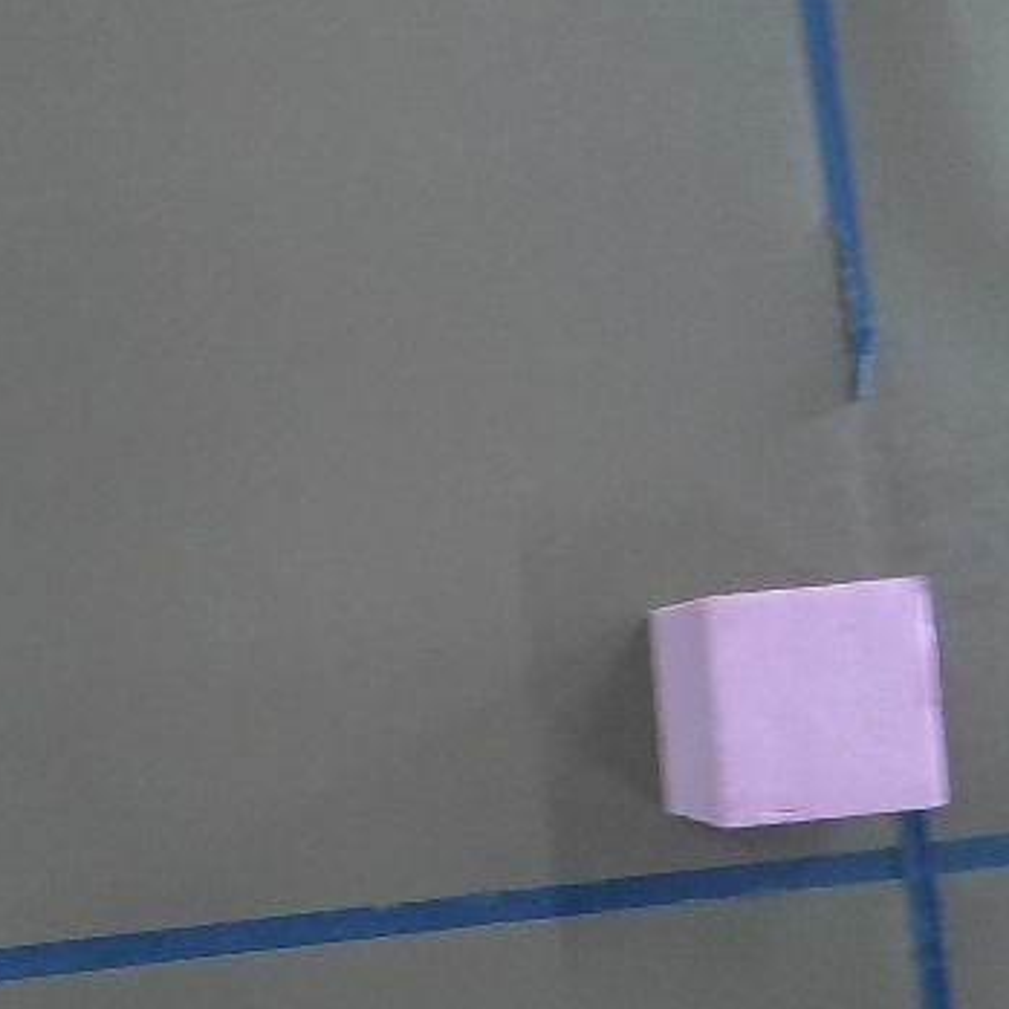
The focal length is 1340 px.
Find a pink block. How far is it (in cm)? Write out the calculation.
Pixel: (796, 689)
Endpoints: (660, 717), (937, 691)
Size in the image = sqrt((937 - 660)^2 + (717 - 691)^2) = 278 px
Physical size: about 7.5 cm
Distance from the camera = focal length * physical size / size in the image = 1340 * 7.5 / 278 = 36.2 cm
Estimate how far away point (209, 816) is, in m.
0.41
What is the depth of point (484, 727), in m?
0.42
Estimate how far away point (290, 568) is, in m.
0.42
